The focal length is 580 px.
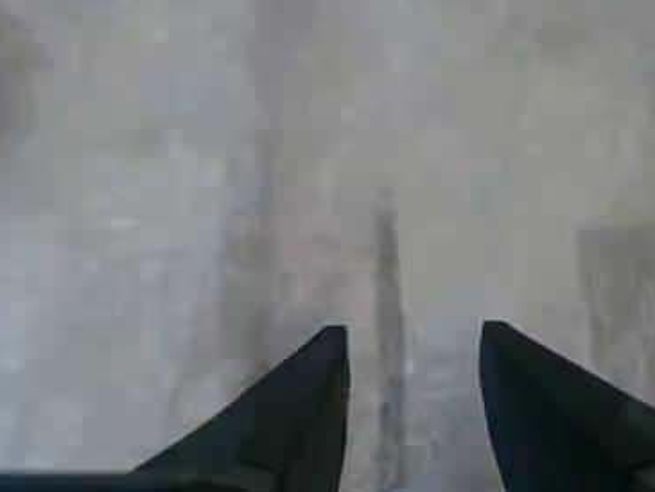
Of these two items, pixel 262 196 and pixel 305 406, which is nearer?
pixel 305 406

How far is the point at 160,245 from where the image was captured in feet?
0.478

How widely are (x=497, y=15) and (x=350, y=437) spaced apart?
114 mm

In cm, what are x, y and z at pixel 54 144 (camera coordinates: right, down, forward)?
(-7.1, -2.7, 15.9)

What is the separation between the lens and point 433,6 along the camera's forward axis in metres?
0.157

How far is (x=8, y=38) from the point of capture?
172 mm

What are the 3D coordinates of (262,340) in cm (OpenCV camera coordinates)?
(-1.5, 2.2, 13.5)

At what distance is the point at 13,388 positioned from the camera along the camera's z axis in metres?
0.140

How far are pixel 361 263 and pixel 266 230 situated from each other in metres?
0.025

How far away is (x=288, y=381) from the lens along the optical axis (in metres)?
0.077

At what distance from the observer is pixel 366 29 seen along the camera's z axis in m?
0.157

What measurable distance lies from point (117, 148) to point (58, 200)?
0.020 m

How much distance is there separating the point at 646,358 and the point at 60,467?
13.2cm

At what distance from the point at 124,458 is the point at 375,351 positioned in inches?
2.37

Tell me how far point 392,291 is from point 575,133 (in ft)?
0.198

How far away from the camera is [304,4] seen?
0.162m

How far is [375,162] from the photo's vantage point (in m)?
0.145

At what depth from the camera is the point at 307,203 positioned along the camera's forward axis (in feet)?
0.472

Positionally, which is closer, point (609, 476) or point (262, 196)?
point (609, 476)

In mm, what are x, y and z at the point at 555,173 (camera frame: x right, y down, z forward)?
(55, -18, 138)

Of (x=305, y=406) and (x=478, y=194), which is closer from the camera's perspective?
(x=305, y=406)
